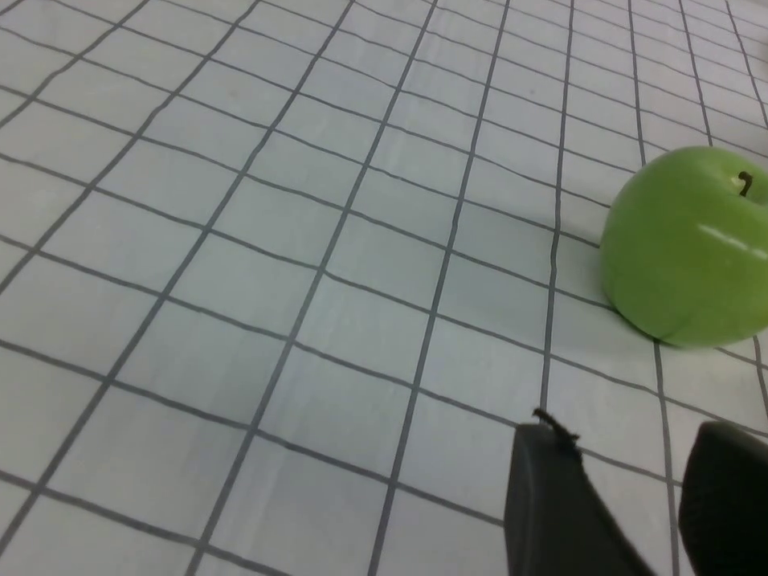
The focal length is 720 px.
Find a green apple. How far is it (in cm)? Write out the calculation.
Pixel: (711, 237)
Opposite edges: (655, 337), (756, 166)
Apparent size = sqrt((756 - 655)^2 + (337 - 166)^2) = 199 px
True size: about 7.8 cm
Distance from the camera = focal length * true size / apparent size = 720 * 7.8 / 199 = 28.2 cm
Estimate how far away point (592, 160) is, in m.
0.402
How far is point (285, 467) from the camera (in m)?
0.228
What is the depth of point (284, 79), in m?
0.377
